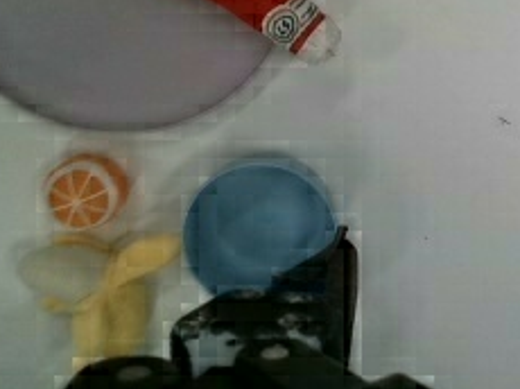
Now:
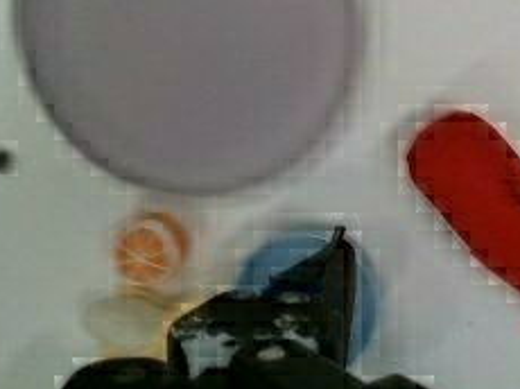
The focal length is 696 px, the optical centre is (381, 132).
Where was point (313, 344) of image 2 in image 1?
on the gripper
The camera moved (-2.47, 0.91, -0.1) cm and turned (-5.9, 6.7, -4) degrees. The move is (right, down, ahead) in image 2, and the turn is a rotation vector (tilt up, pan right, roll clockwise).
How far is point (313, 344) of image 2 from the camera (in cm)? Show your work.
Same point in image 1: it moves with the camera, so can't triangulate
Depth ≈ 10.8 cm
